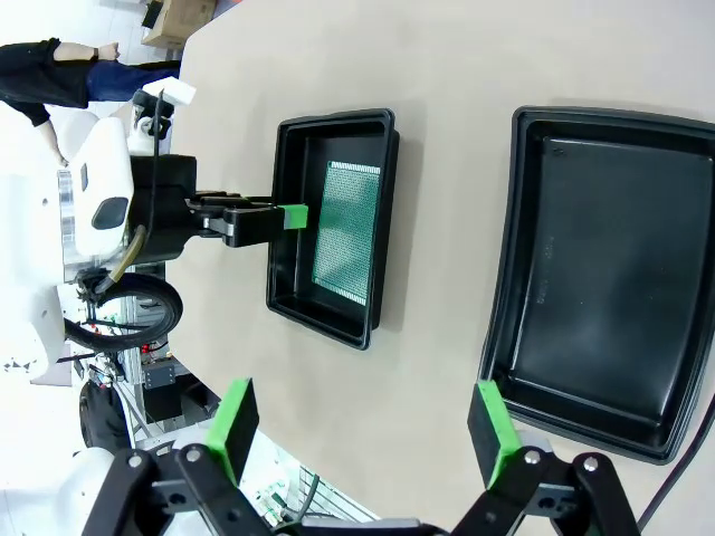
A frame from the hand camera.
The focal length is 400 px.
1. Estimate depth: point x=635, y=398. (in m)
About 0.199 m from the camera.
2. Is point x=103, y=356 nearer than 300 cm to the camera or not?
Yep.
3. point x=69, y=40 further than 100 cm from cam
Yep.
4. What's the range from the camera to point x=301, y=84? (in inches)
It's about 15.1 in away.
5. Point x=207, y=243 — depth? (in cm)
About 55.0 cm from the camera.
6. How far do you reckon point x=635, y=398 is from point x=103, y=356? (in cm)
About 213.8 cm, straight-line.
